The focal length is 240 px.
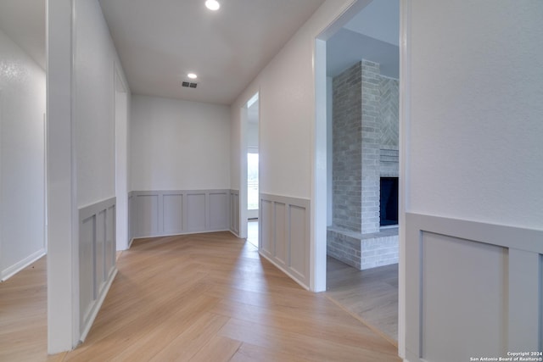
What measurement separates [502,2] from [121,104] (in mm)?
4256

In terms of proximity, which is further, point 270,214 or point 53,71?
point 270,214

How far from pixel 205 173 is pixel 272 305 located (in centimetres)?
341

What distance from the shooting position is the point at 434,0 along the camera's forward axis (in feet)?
4.04

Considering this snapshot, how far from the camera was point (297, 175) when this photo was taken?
8.36 ft

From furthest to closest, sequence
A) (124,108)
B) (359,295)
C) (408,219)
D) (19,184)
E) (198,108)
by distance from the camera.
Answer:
1. (198,108)
2. (124,108)
3. (19,184)
4. (359,295)
5. (408,219)

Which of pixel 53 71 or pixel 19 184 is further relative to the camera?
pixel 19 184

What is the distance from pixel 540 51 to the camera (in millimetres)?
880

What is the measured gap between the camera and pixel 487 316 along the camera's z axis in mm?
1034

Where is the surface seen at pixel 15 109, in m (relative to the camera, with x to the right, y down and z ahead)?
(-2.96, -0.83, 2.73)

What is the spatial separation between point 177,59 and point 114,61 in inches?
27.8

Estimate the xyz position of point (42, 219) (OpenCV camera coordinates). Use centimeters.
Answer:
(-316, 53, 326)

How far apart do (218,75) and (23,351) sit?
3463 millimetres

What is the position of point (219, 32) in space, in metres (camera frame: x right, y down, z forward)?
(-0.55, -1.57, 2.49)

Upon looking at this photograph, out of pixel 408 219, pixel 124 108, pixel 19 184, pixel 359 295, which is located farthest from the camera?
pixel 124 108

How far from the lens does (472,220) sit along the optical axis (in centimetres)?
108

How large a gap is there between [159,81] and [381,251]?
13.5 ft

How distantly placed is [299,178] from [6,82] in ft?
11.0

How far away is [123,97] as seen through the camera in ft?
12.0

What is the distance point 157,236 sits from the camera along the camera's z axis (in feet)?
14.6

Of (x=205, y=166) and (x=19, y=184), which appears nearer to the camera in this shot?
(x=19, y=184)

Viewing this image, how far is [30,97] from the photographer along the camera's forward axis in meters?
3.00

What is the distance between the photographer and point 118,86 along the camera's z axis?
3340 millimetres
